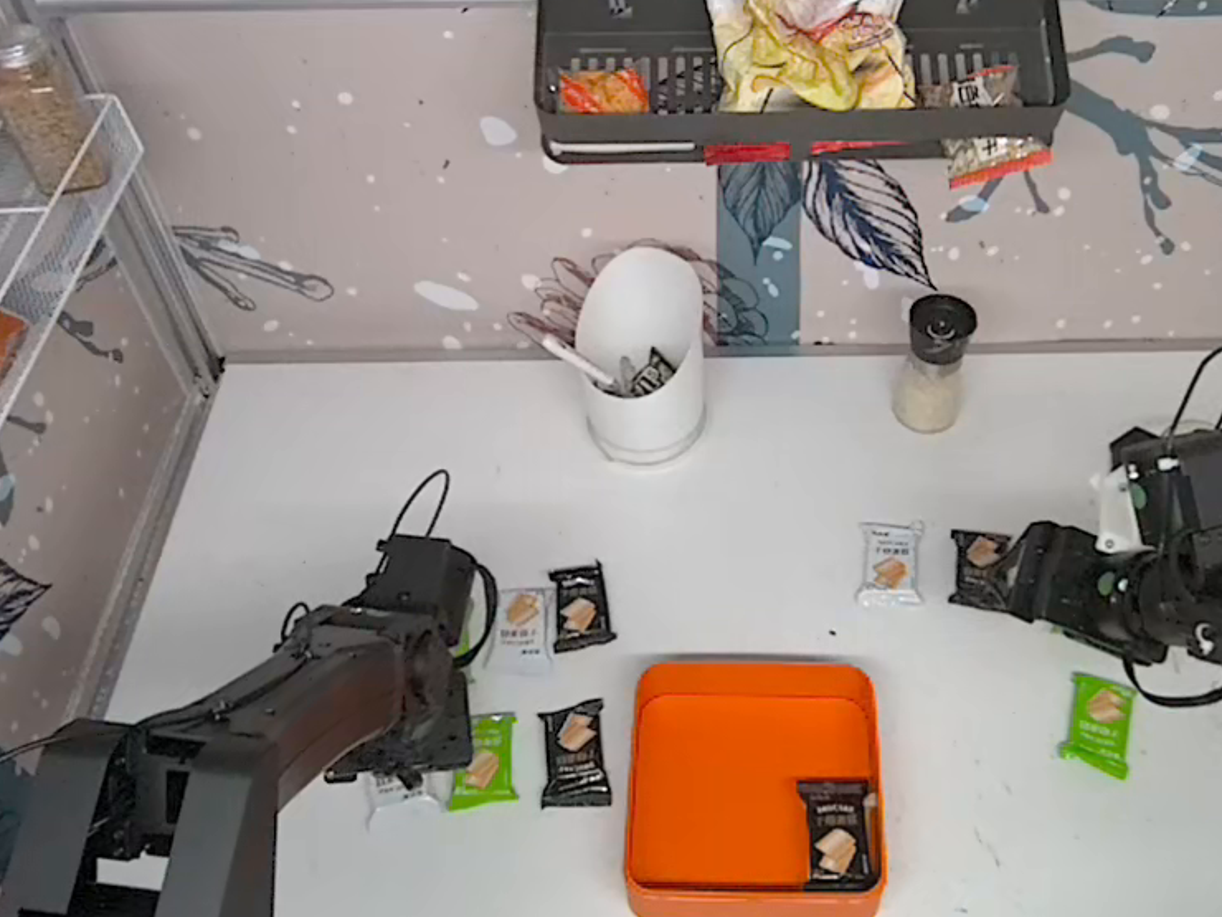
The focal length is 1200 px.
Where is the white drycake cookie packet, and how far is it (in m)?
(894, 549), 1.055 m
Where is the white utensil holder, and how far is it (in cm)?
(641, 313), 108.6 cm
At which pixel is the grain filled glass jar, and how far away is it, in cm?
(65, 154), 86.3 cm
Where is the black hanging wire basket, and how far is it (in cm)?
(623, 70), 92.3 cm
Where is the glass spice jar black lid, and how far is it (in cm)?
(930, 390), 113.4 cm
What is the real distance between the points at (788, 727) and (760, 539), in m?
0.182
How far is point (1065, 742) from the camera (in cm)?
94.5
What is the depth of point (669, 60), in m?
0.960
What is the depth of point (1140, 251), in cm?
121.0
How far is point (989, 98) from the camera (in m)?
0.916
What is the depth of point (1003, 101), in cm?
91.8
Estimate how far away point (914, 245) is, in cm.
120.9
